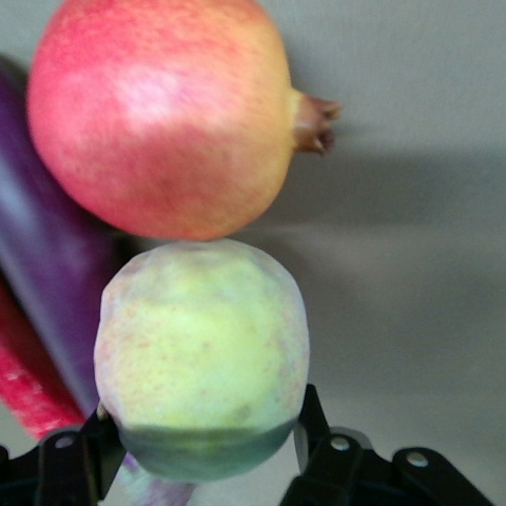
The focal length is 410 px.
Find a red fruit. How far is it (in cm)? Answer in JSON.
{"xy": [171, 121], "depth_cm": 8.8}
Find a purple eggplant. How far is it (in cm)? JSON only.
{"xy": [56, 253], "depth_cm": 13.6}
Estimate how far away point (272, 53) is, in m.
0.094
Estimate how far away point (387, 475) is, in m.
0.105
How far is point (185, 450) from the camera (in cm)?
11.0
